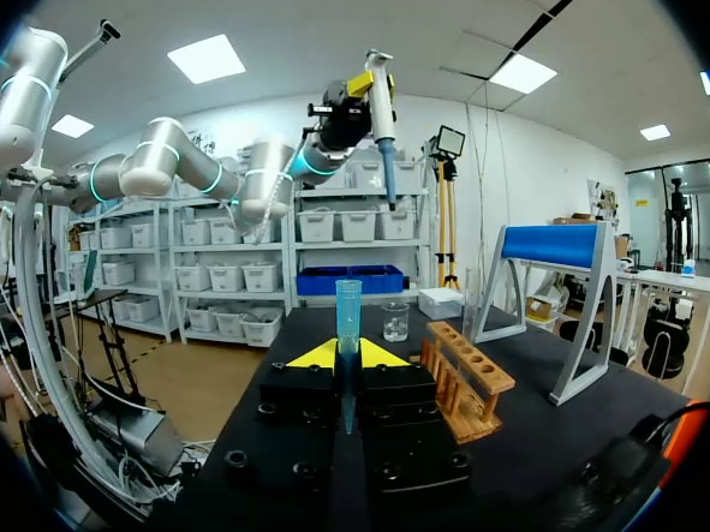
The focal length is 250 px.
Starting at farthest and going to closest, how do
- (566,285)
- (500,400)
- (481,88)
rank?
(566,285) > (481,88) > (500,400)

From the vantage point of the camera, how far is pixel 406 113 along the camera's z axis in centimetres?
241.8

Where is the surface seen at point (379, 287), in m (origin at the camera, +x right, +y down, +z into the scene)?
(0.187, 0.169, 1.974)

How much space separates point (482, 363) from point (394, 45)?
2.359m

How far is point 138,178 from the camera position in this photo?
0.362 meters

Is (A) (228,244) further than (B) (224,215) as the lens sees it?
No

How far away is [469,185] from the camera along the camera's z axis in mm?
2544

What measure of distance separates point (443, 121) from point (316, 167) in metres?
2.679

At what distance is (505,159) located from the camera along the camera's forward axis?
8.370ft

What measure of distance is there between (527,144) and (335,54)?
8.840ft

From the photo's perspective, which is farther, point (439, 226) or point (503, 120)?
point (503, 120)

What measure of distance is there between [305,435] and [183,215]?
2872mm

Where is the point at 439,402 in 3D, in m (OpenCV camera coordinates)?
(0.123, 0.202, 0.319)

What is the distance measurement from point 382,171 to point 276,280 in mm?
1296

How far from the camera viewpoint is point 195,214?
234.8 centimetres

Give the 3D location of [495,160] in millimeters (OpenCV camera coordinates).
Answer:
(1722, -1253, 2545)

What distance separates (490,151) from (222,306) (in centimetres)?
348.4

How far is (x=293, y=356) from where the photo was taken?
0.520 m

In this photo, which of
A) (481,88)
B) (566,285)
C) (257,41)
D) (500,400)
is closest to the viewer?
(500,400)

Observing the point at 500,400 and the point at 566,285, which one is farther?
the point at 566,285

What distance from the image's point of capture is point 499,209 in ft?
8.562

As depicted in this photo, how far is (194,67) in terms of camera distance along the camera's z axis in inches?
54.99

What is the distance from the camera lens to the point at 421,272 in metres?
2.483
